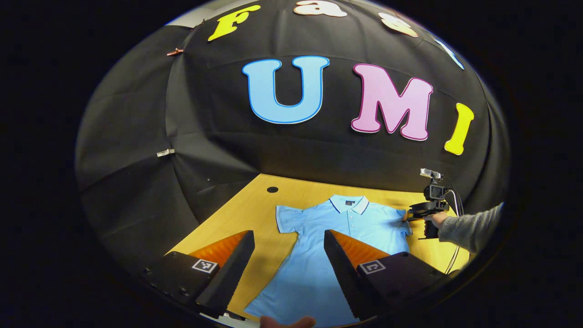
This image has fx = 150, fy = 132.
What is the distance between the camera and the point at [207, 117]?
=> ~59.4 centimetres.
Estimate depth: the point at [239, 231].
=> ~39.1 centimetres.
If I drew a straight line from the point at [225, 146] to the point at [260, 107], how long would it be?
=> ~30.6 centimetres.
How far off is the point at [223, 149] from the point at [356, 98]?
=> ~66.1 centimetres.
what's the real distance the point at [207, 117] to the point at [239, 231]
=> ~59.7 centimetres.
